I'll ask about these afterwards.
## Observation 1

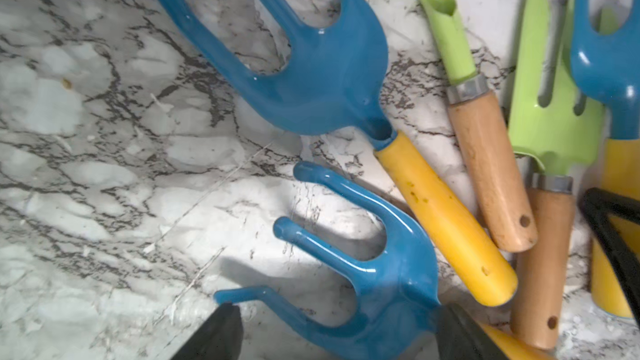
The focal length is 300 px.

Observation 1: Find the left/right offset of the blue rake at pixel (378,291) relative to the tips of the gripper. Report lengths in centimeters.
Right 2 centimeters.
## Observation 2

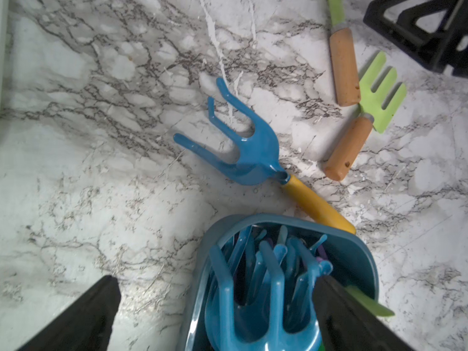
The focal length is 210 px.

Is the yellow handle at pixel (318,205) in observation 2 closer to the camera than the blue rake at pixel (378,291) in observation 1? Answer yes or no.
No.
